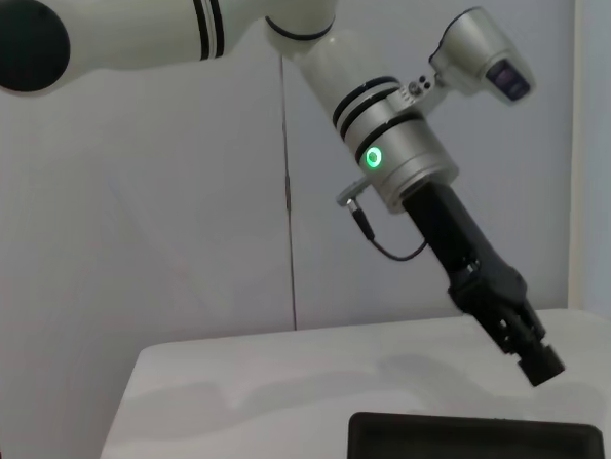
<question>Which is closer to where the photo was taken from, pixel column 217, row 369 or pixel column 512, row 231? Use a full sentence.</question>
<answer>From the camera's viewpoint, the closer of pixel column 217, row 369 and pixel column 512, row 231 is pixel column 217, row 369.</answer>
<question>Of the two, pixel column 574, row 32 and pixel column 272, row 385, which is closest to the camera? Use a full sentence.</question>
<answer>Between pixel column 574, row 32 and pixel column 272, row 385, the one closer to the camera is pixel column 272, row 385.</answer>
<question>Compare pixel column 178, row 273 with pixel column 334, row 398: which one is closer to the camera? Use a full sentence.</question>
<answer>Measured from the camera, the closer of pixel column 178, row 273 and pixel column 334, row 398 is pixel column 334, row 398.</answer>
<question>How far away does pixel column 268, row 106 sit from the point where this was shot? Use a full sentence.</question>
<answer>The camera's distance to pixel column 268, row 106 comes out to 75.9 cm.</answer>
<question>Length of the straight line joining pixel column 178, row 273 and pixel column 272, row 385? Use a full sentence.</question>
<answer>The distance of pixel column 178, row 273 from pixel column 272, row 385 is about 21.3 cm.</answer>
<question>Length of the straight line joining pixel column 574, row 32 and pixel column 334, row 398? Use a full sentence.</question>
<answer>The segment joining pixel column 574, row 32 and pixel column 334, row 398 has a length of 55.6 cm.</answer>
